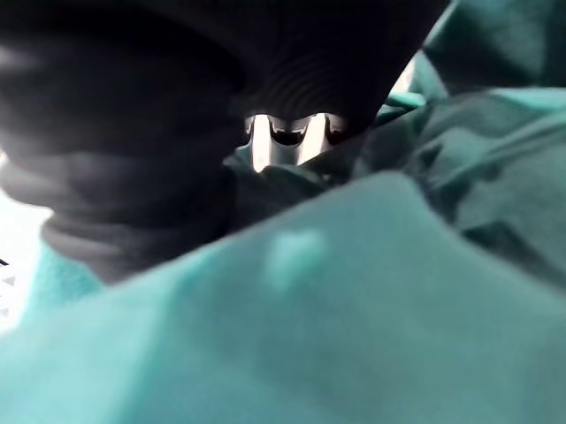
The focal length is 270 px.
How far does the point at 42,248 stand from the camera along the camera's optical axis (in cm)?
6.1

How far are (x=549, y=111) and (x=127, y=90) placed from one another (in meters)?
0.116

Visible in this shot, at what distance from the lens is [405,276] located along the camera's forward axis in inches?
2.18

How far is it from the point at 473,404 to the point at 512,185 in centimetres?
5.8

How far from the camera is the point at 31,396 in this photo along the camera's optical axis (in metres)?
0.038

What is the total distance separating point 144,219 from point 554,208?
97 millimetres

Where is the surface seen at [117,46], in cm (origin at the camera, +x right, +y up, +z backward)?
(-4.0, 4.4, -6.6)

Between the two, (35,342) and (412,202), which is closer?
(35,342)

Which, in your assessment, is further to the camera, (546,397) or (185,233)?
(185,233)

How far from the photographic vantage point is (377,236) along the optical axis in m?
0.060

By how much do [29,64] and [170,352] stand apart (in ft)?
0.180

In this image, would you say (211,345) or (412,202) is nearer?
(211,345)

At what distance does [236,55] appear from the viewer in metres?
0.061

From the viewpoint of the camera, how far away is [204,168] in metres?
0.061

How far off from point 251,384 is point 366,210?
1.72 inches

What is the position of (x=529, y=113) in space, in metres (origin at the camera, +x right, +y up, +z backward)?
(0.082, 0.036, -0.085)

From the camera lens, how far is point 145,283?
0.164 ft

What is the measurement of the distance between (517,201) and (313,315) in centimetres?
6.3

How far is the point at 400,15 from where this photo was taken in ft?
0.241

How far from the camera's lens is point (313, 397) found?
4.7 centimetres

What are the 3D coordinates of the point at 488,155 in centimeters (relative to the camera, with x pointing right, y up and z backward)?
(6.4, 2.0, -7.9)
